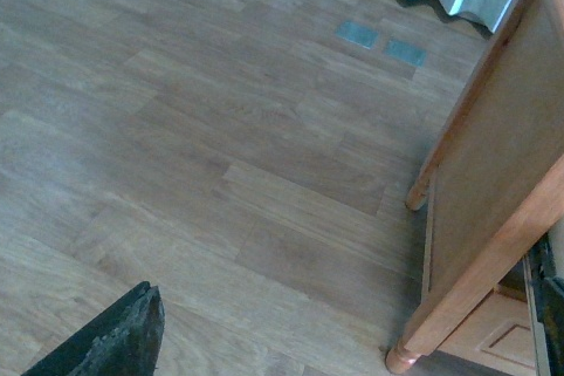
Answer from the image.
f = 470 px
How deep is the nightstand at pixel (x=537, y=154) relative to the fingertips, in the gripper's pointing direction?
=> 29.8 centimeters
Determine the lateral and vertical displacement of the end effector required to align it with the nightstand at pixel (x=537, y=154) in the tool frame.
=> right by 19.7 centimeters, then down by 9.7 centimeters
